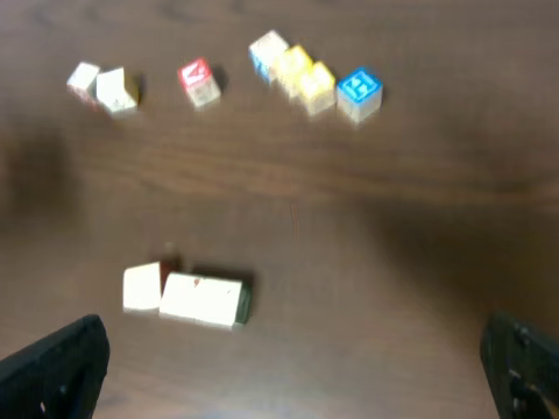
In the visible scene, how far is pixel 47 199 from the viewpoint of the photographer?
0.389 m

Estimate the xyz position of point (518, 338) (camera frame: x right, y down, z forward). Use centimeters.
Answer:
(5.2, 2.8, 8.0)

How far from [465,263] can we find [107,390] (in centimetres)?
30.1

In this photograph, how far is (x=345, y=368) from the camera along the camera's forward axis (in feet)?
0.912

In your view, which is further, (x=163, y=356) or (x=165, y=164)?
(x=165, y=164)

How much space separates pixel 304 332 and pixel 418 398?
0.092 meters

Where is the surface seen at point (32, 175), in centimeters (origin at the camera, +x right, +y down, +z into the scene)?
(-26.4, -3.7, 40.5)

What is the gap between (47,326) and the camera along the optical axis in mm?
337

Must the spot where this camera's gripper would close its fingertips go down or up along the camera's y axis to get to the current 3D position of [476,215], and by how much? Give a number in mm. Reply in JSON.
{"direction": "up", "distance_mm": 29}

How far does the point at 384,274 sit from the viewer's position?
0.974 ft

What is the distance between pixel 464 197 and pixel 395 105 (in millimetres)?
107

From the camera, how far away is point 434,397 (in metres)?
0.260

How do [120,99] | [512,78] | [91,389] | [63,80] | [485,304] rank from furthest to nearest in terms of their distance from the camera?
1. [63,80]
2. [120,99]
3. [512,78]
4. [485,304]
5. [91,389]

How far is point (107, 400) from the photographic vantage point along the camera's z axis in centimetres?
30.3

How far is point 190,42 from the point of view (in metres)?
0.435

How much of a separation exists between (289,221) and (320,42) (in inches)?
7.94

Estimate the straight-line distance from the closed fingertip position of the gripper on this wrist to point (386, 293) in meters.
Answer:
0.215

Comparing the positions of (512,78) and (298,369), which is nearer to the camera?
(298,369)

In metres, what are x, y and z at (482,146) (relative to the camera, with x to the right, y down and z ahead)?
(0.176, -0.055, 0.321)

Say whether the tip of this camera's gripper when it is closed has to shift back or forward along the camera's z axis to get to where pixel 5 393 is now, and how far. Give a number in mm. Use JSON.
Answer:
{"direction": "back", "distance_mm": 31}

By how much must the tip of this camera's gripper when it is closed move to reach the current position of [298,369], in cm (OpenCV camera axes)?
(1.3, 8.6, 18.9)

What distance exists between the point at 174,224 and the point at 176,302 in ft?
0.278

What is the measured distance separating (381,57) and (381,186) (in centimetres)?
14.2

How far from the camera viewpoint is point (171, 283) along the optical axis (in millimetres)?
296

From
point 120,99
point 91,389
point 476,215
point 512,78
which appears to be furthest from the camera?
point 120,99

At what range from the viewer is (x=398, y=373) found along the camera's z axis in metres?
0.270

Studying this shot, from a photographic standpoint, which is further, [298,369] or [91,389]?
[298,369]
